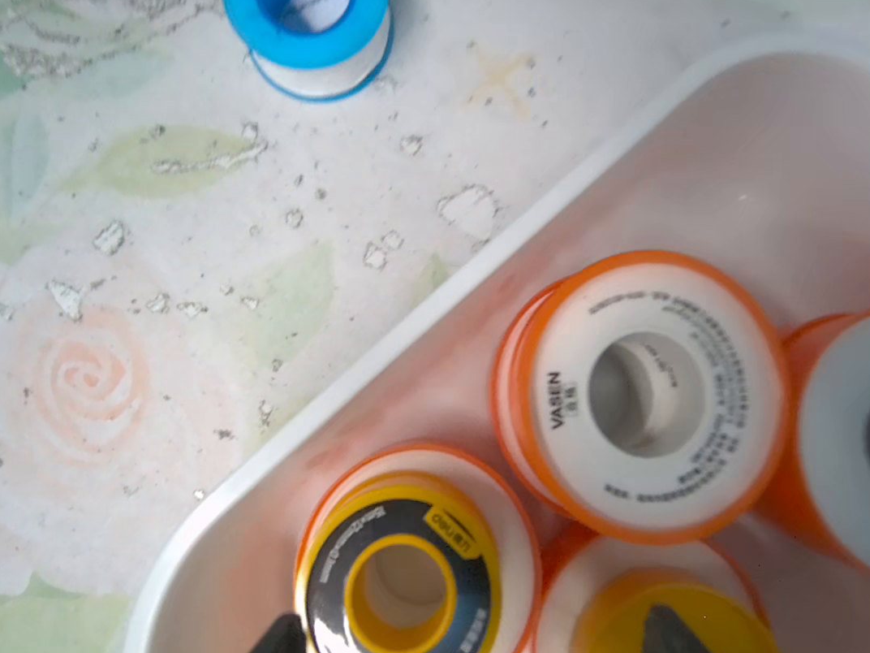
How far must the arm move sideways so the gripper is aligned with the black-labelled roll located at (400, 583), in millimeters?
18 mm to the left
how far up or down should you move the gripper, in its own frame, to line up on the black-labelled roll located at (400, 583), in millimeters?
42 mm down
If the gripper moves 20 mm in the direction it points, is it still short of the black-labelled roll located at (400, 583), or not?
yes
